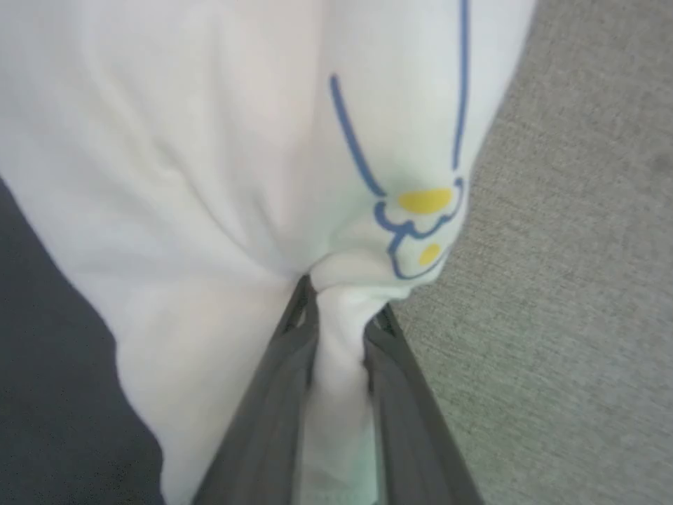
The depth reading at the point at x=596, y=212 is 9 centimetres.
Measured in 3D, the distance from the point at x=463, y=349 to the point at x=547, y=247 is 4 centimetres.
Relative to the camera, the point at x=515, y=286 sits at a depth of 9 centimetres.
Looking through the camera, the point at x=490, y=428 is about 9 centimetres away.
